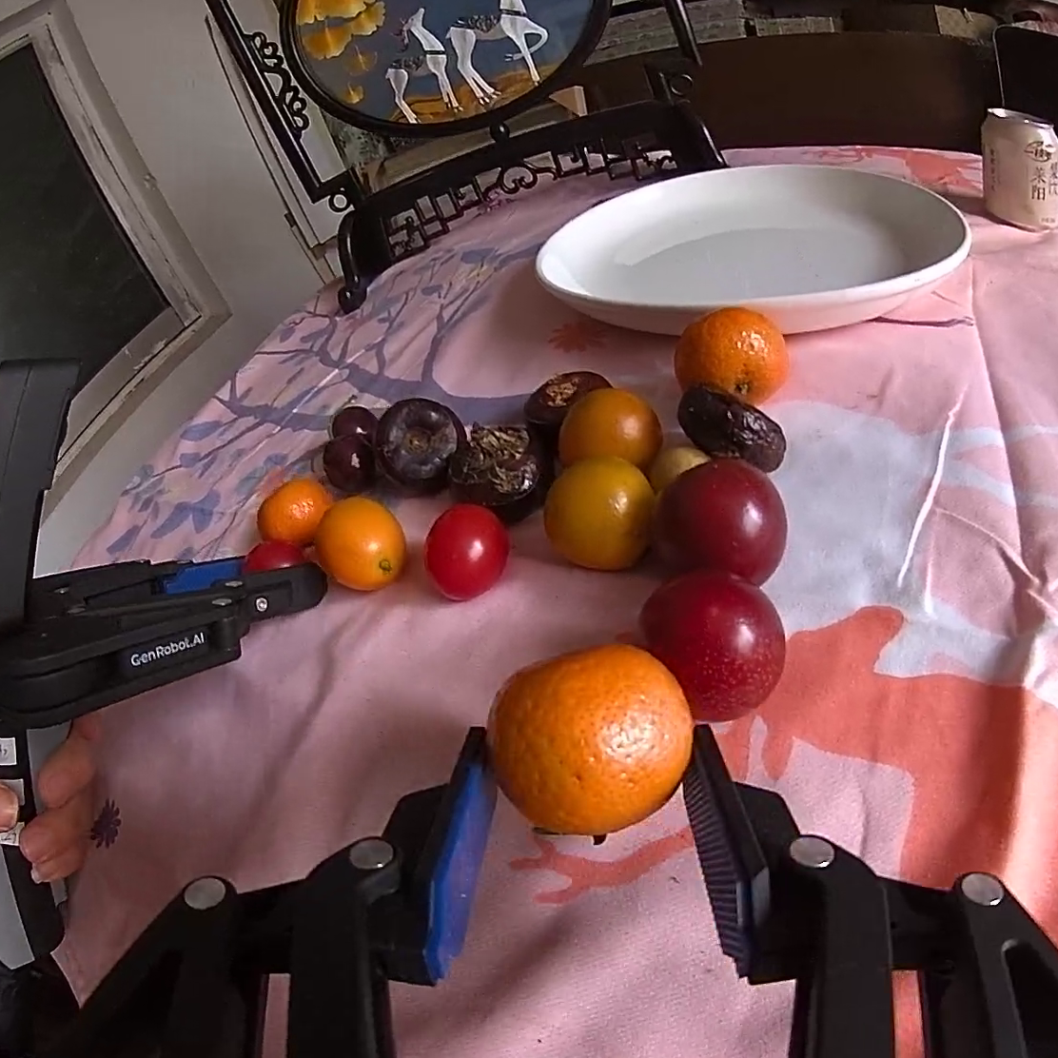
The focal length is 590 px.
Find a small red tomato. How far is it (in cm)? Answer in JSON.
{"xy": [461, 555], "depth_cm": 19.0}
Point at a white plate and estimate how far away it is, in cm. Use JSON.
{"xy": [805, 245], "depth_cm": 29.7}
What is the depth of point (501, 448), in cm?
21.2
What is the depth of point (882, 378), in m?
0.210
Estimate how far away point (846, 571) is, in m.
0.166
